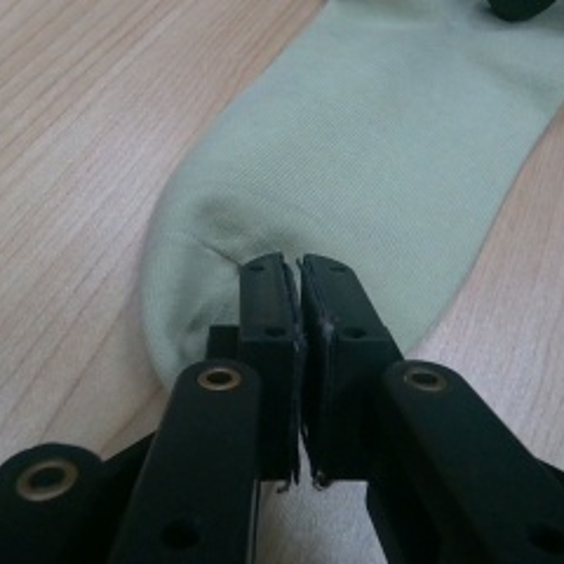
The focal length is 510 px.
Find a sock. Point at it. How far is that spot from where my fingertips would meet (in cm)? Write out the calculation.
Where the fingertips would meet: at (288, 316), depth ~ 11.4 cm
Sock: at (353, 165), depth ~ 13.3 cm
Ahead = object depth - fingertip depth = 13.3 - 11.4 = 1.9 cm
Right of the fingertips ~ 1.9 cm
Down from the fingertips ~ -3.8 cm
Distance = sqrt(ahead**2 + right**2 + down**2) = sqrt(1.9**2 + 1.9**2 + (-3.8)**2) = 4.7 cm
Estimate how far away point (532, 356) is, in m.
0.118
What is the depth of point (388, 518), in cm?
6.8
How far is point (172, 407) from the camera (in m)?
0.063
